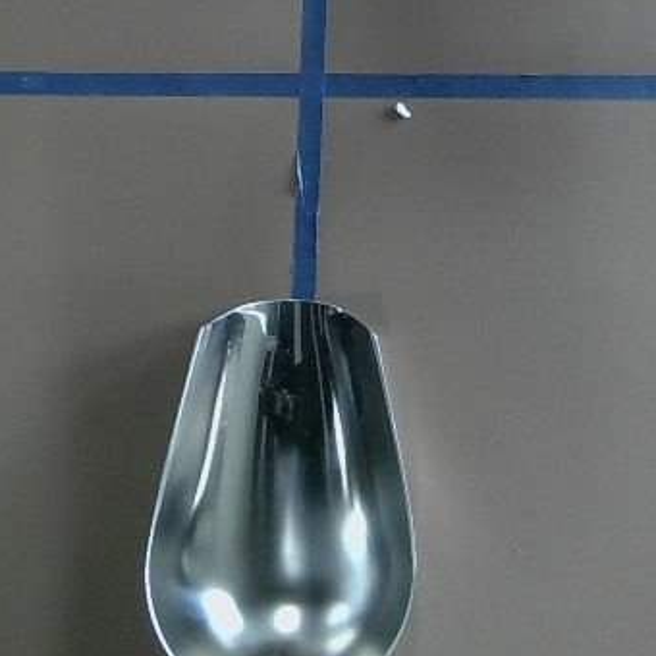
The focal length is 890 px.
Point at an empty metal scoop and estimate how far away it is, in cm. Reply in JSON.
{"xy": [282, 531], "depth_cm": 33.4}
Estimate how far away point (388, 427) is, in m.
0.337
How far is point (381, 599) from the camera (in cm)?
32.3
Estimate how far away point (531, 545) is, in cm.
35.2
